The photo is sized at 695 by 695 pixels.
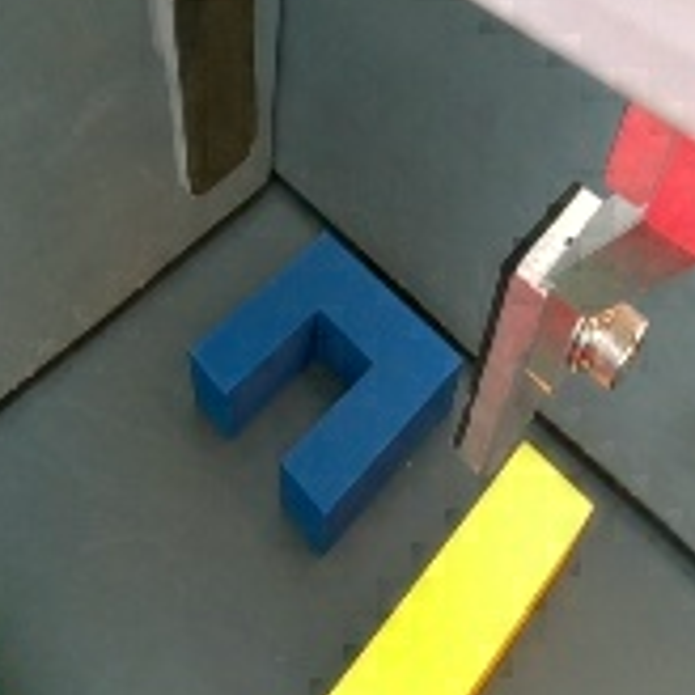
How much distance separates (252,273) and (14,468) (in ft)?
0.523

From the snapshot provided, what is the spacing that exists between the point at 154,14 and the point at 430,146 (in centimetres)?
26.2

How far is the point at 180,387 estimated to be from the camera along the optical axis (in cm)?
35.9

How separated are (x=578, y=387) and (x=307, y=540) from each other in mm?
152

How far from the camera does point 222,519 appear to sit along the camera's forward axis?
321mm

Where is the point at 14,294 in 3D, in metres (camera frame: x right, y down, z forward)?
(-0.177, -0.021, 0.342)

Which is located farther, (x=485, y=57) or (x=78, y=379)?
(x=485, y=57)

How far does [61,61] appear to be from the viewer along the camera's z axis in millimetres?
357

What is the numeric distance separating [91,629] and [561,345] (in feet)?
0.819

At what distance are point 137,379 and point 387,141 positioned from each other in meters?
0.181

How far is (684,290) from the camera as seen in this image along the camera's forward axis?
1.090 feet

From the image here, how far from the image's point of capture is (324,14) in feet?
1.413

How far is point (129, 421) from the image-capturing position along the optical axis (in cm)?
34.6

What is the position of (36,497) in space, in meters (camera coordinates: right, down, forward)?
(-0.156, 0.057, 0.319)

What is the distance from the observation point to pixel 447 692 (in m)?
0.249

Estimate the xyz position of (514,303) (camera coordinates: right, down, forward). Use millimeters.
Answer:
(27, -5, 113)

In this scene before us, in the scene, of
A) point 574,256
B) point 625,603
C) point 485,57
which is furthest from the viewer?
point 485,57

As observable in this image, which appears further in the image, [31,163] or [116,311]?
[116,311]

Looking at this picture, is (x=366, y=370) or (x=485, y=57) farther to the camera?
(x=485, y=57)

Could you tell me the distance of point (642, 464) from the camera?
33.6 cm

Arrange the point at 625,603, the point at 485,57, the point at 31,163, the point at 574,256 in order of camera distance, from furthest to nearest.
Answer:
the point at 485,57, the point at 31,163, the point at 625,603, the point at 574,256

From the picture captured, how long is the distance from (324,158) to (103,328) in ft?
0.518

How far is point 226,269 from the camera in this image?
407 mm
